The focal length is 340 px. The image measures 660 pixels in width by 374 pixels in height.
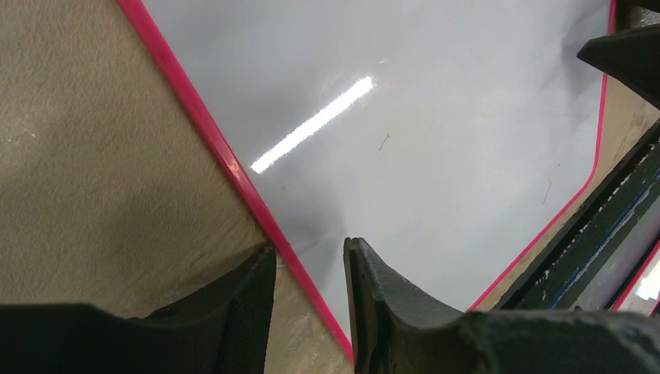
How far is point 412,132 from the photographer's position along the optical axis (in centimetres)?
17.9

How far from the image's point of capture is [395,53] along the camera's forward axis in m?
0.156

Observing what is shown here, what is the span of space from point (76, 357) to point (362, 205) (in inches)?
5.80

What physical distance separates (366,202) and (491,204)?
0.125 meters

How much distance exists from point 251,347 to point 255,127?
0.256 feet

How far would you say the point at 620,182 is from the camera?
1.278 feet

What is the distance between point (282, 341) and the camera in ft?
0.567

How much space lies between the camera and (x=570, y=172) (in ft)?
1.026

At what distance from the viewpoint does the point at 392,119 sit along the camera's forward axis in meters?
0.168

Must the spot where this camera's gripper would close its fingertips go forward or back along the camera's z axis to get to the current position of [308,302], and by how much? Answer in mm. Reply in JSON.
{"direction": "forward", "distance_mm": 27}

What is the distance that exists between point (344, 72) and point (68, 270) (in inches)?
4.93

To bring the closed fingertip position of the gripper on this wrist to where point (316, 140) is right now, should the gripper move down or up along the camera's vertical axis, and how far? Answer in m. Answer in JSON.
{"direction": "up", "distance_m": 0.046}

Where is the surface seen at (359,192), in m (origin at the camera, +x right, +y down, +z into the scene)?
(0.013, 0.002, 0.171)

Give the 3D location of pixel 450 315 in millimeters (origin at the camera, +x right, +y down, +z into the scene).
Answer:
(26, 28, 75)

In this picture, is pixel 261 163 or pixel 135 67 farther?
pixel 261 163

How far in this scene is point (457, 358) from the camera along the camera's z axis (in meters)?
0.039

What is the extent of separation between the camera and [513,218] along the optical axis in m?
0.277

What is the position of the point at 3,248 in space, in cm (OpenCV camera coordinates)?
(-9.8, 1.7, 9.8)

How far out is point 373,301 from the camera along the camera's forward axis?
0.085 metres

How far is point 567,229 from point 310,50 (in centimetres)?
35.5

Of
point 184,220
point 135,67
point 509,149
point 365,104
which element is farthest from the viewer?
point 509,149

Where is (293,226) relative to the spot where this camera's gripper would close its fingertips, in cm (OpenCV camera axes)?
(-1.1, -0.7, 0.6)

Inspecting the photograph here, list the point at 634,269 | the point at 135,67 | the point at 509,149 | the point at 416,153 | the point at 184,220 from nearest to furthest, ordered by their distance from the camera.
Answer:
the point at 135,67
the point at 184,220
the point at 416,153
the point at 509,149
the point at 634,269

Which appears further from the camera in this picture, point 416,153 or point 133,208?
point 416,153

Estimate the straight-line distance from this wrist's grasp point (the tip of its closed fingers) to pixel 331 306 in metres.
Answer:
0.055

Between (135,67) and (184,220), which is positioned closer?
(135,67)

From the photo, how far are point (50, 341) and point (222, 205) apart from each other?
0.103 m
